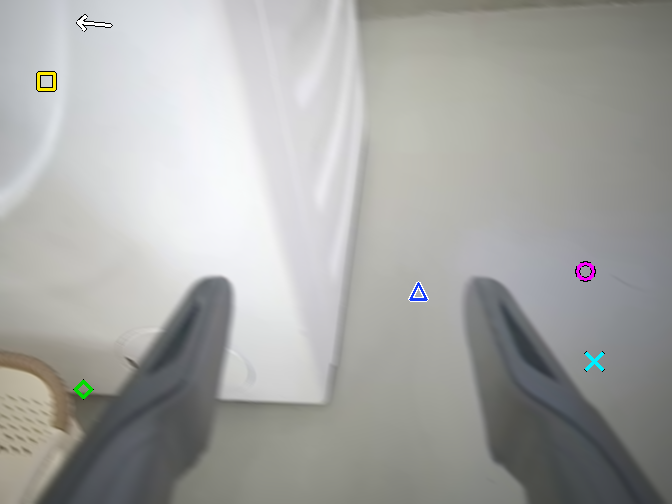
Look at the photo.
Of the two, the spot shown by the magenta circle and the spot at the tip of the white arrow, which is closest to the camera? The spot at the tip of the white arrow
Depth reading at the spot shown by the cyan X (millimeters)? ~525 mm
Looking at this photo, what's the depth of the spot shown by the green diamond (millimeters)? ~550 mm
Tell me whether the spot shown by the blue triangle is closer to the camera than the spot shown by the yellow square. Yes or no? No
